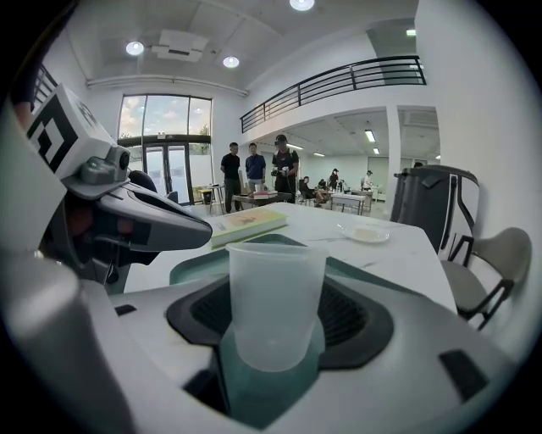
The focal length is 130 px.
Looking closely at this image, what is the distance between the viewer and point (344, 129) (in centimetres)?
320.9

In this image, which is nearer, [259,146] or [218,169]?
[218,169]

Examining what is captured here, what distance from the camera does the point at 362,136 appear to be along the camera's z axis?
350.1 cm

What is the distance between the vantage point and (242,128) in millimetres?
4984

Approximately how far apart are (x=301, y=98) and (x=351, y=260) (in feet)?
13.913

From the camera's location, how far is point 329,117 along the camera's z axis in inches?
96.59

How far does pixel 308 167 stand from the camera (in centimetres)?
616.1

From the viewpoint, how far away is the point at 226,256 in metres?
0.248

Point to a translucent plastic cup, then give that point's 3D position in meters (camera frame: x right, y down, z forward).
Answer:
[275,297], at (0.000, 0.044, 0.059)

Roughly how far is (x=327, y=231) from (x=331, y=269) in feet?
0.549

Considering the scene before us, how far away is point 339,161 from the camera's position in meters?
5.723

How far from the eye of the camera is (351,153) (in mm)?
5251

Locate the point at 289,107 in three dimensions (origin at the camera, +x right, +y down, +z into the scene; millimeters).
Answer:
(430, -3238, 3211)

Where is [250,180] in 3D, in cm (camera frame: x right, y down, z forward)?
(-64.5, -86.7, 322.0)

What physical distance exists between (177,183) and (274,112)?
428.7cm

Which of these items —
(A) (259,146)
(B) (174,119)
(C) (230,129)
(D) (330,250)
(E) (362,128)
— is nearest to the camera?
(D) (330,250)

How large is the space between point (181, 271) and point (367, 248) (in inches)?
15.13

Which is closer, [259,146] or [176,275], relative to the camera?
[176,275]
